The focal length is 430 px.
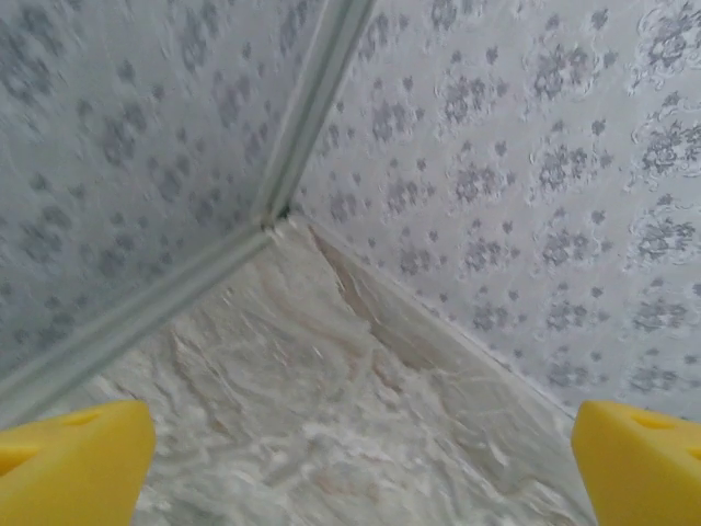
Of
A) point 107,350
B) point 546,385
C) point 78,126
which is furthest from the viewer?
point 546,385

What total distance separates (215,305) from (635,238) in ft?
1.356

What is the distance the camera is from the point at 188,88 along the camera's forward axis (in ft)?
1.059

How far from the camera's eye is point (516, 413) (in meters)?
0.490

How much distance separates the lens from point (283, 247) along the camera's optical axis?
51.2 centimetres

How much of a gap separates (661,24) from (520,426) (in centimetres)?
40.1

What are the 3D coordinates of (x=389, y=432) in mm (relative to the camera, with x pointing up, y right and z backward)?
(-161, 32, -409)

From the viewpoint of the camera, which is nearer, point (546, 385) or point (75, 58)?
point (75, 58)

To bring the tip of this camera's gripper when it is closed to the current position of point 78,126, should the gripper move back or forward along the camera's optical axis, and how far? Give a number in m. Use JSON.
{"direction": "forward", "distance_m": 0.168}

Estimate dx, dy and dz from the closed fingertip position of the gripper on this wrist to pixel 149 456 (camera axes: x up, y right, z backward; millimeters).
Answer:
(-7, -47, -1)

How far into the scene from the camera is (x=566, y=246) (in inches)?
17.50

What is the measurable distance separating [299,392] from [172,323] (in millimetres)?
132

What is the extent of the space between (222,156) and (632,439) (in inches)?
16.43

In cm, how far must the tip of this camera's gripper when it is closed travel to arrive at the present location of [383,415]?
34.5

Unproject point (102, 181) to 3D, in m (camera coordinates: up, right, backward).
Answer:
(0.059, -0.183, -0.307)

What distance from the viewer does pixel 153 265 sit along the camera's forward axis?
1.452 ft

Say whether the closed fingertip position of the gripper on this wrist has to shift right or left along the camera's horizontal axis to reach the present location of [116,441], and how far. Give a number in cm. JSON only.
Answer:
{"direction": "left", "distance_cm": 4.7}

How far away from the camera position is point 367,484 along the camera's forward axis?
1.205 feet

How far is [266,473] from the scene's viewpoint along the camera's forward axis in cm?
34.1

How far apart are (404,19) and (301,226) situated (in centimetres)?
26.4

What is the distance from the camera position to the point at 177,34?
0.924 feet

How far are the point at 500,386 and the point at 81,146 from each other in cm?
47.4

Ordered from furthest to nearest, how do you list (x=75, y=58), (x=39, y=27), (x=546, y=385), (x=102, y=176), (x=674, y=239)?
(x=546, y=385), (x=674, y=239), (x=102, y=176), (x=75, y=58), (x=39, y=27)

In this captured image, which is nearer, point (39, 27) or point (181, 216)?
point (39, 27)

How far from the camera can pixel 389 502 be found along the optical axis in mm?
365

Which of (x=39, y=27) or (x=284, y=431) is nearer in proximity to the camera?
(x=39, y=27)

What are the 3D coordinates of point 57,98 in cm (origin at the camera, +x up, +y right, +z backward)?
(9.3, -16.7, -23.8)
